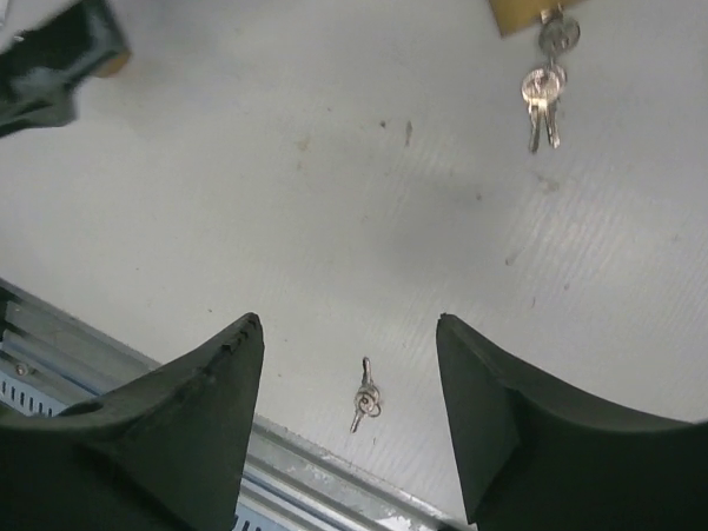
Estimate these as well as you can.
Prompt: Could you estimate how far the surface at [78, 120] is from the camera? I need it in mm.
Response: About 336mm

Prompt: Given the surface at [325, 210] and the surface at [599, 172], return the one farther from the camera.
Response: The surface at [325, 210]

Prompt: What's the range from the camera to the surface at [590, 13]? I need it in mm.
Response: About 239mm

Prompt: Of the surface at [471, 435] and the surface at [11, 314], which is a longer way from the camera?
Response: The surface at [11, 314]

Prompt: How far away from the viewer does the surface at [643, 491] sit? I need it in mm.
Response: About 49mm

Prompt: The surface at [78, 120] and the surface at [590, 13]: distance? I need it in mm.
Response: About 343mm

